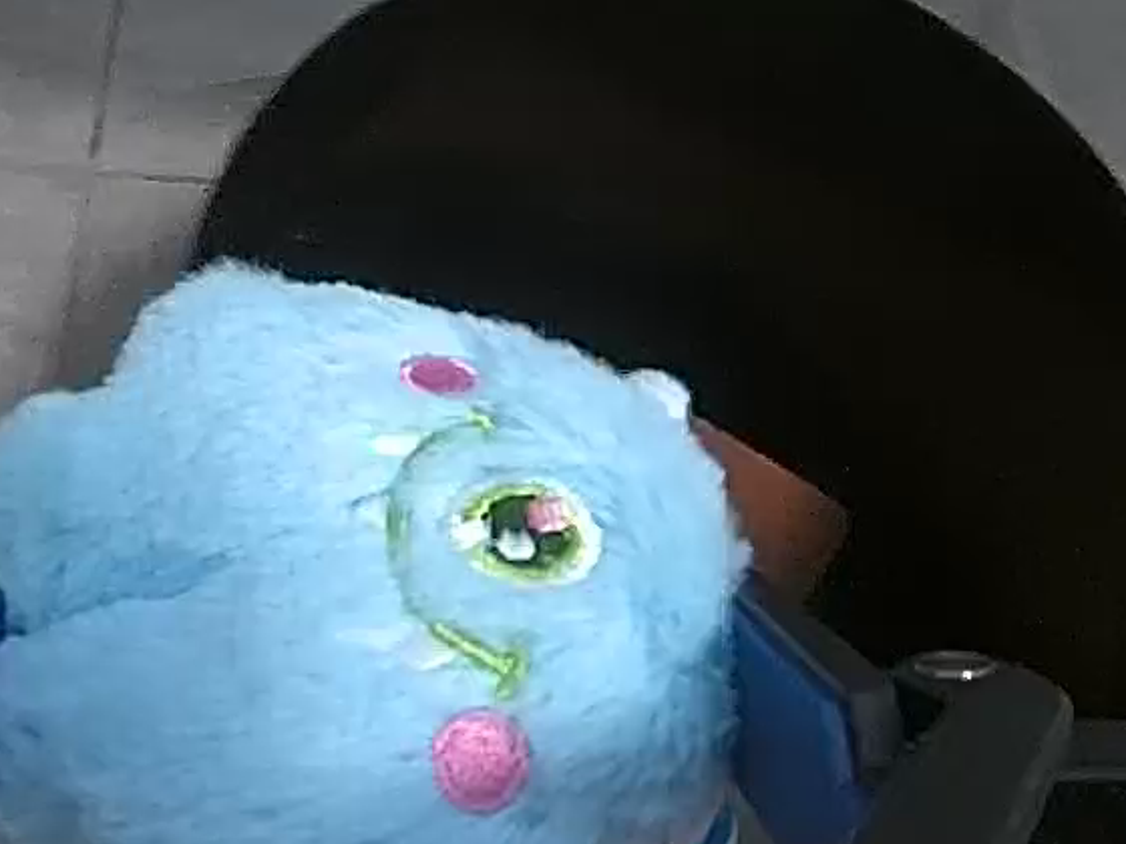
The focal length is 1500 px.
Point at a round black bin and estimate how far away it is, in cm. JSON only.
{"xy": [742, 171], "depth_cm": 37.9}
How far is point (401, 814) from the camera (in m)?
0.112
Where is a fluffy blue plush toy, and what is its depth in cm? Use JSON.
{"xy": [362, 662], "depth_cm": 11.7}
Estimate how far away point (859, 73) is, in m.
0.341
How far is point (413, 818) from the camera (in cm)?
11.2
